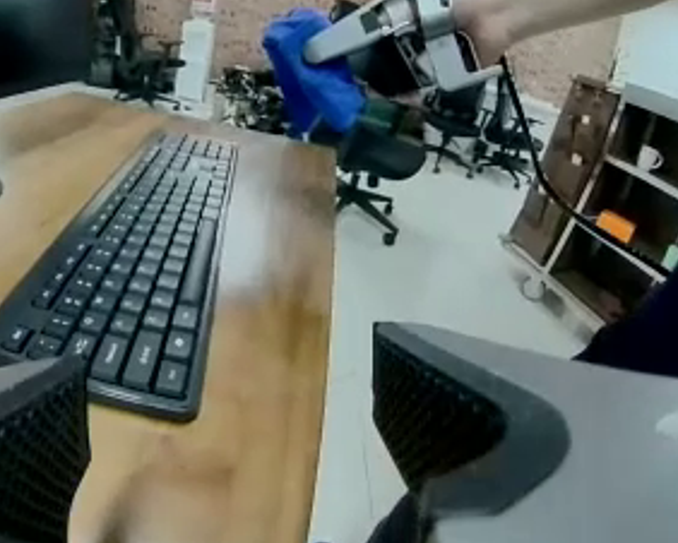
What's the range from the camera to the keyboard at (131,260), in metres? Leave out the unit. 0.253
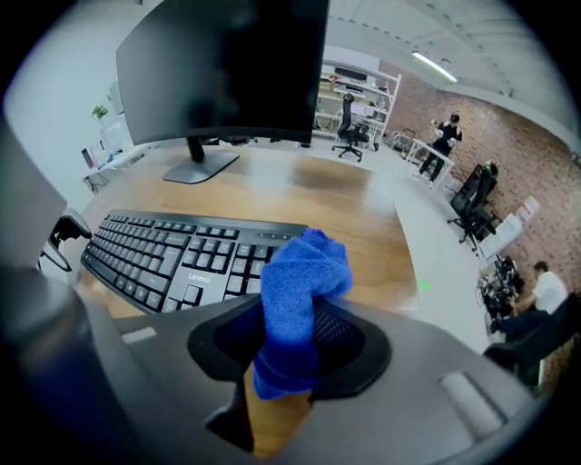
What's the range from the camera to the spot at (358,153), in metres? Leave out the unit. 2.525
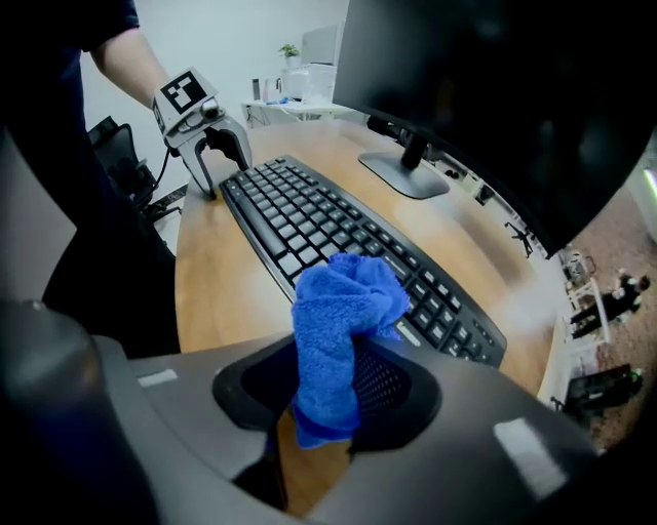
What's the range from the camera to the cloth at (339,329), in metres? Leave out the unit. 0.085
